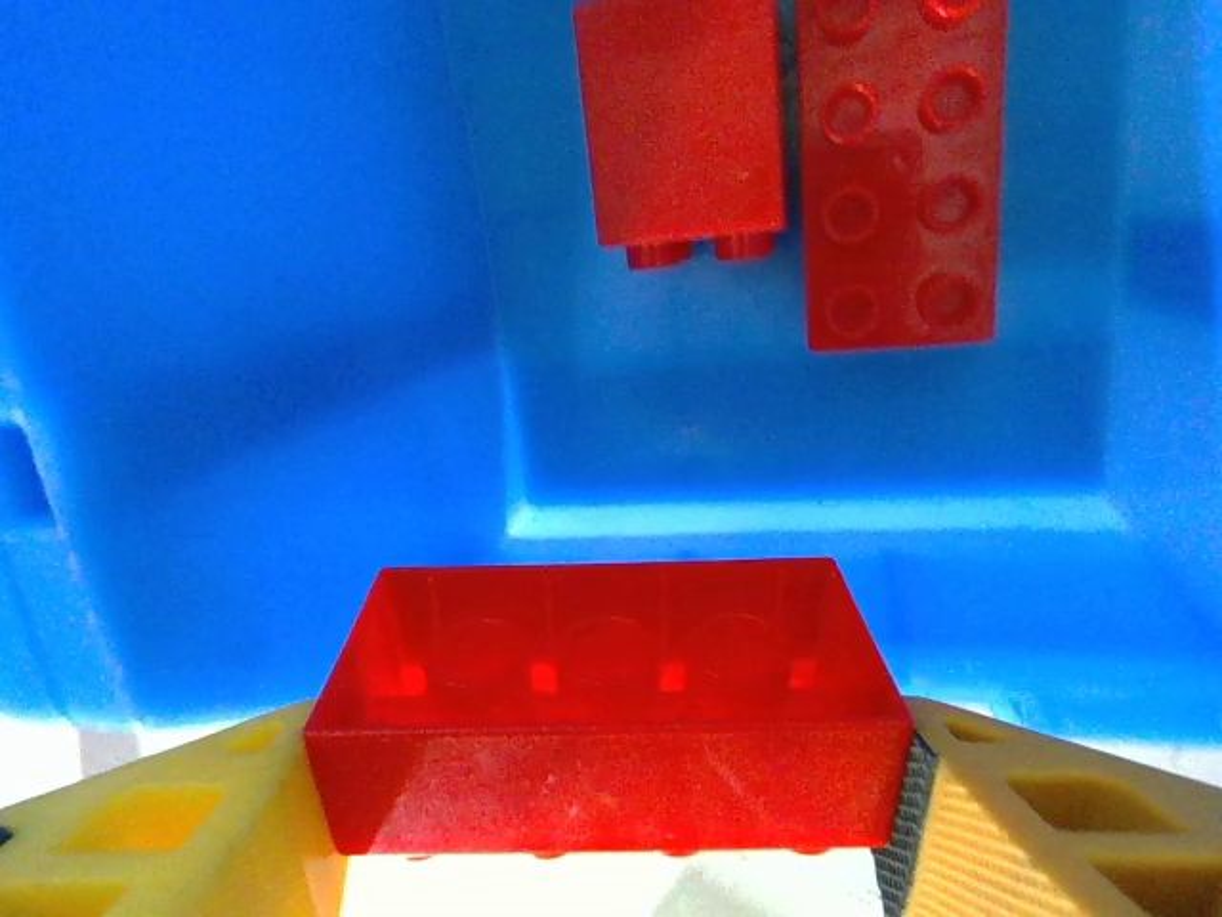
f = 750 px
Input: Bucketing x into two bins where bin 0 is the left half, which does the red lego at (902, 77) fall in, column 1 or column 0?
(a) column 1 (b) column 0
Output: (a) column 1
Input: Claim one: the red lego at (902, 77) sits left of the small red plastic brick at (617, 705). Claim two: the red lego at (902, 77) sits right of the small red plastic brick at (617, 705). Which claim is true, the second claim or the first claim?
(a) the second claim (b) the first claim
Output: (a) the second claim
Input: To make the centring error on the blue tray at (325, 339) worse, should the camera be rotated right or left?
(a) left (b) right
Output: (b) right
